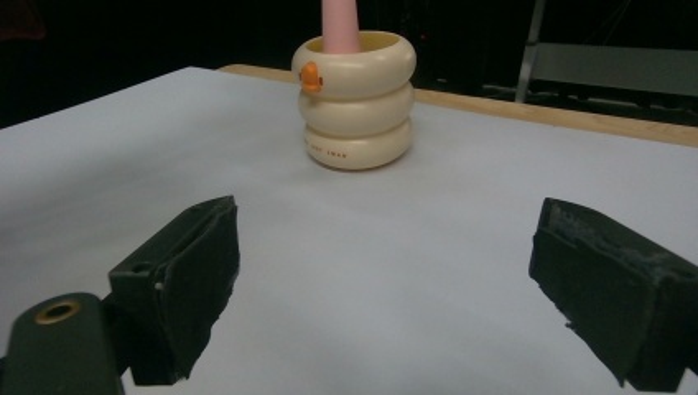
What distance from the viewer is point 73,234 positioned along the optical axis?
0.273 metres

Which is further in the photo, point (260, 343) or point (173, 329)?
point (260, 343)

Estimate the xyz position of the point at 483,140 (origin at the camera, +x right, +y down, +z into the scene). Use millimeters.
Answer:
(130, -54, 345)

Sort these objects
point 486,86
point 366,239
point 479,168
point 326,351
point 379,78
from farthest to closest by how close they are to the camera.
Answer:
point 486,86 → point 479,168 → point 379,78 → point 366,239 → point 326,351

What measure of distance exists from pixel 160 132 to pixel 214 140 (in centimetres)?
8.2

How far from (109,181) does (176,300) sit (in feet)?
1.094

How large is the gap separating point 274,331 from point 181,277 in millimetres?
138

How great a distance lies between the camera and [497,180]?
0.951 feet

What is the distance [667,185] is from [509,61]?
150.2 centimetres

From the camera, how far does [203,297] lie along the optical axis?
74 millimetres

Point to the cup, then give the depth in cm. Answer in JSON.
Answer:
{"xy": [354, 106], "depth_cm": 27.9}

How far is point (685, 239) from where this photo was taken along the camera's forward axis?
8.71 inches

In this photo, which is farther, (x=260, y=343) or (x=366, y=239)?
(x=366, y=239)

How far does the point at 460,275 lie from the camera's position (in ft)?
0.700

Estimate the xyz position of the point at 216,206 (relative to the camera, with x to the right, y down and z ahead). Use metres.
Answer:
(-0.031, 0.002, 0.085)

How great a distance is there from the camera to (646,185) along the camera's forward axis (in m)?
0.268

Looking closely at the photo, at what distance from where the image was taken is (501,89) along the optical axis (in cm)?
169.0

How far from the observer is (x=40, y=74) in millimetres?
646
